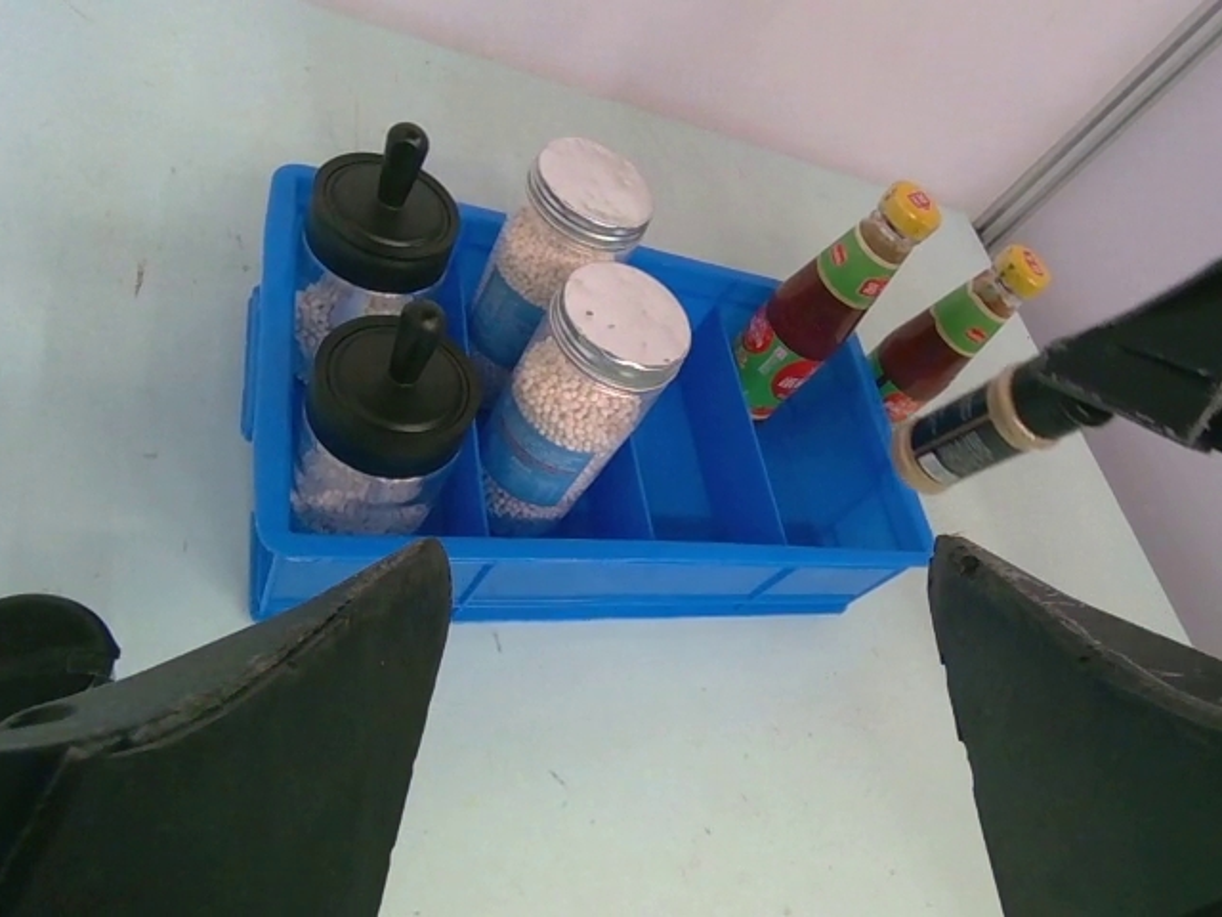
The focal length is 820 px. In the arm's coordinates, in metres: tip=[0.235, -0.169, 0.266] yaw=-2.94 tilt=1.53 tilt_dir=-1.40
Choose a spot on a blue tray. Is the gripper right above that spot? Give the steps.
Blue tray: pixel (741, 516)
Where the gripper would land: (370, 840)
Error right in the picture ≈ 0.160 m
Error up in the picture ≈ 0.183 m
Picture right, in the arm's axes = (cos(yaw), sin(yaw)) = (cos(-2.94), sin(-2.94)) = (-0.980, -0.200)
Picture up, in the arm's axes = (-sin(yaw), cos(yaw)) = (0.200, -0.980)
Move = error right · picture right + error up · picture up = 0.160 · (-0.980, -0.200) + 0.183 · (0.200, -0.980) = (-0.120, -0.211) m
New position = tip + move = (0.235, -0.169) + (-0.120, -0.211) = (0.115, -0.380) m
Length of the move = √((-0.120)² + (-0.211)²) = 0.243 m
Lined up (within 0.02 m)? 0.243 ≥ 0.02, so no
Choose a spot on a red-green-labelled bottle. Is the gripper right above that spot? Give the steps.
Red-green-labelled bottle: pixel (927, 352)
Where the gripper would land: (370, 840)
Error right in the picture ≈ 0.251 m
Error up in the picture ≈ 0.289 m
Picture right, in the arm's axes = (cos(yaw), sin(yaw)) = (cos(-2.94), sin(-2.94)) = (-0.980, -0.200)
Picture up, in the arm's axes = (-sin(yaw), cos(yaw)) = (0.200, -0.980)
Move = error right · picture right + error up · picture up = 0.251 · (-0.980, -0.200) + 0.289 · (0.200, -0.980) = (-0.188, -0.333) m
New position = tip + move = (0.235, -0.169) + (-0.188, -0.333) = (0.047, -0.502) m
Length of the move = √((-0.188)² + (-0.333)²) = 0.382 m
Lined up (within 0.02 m)? 0.382 ≥ 0.02, so no
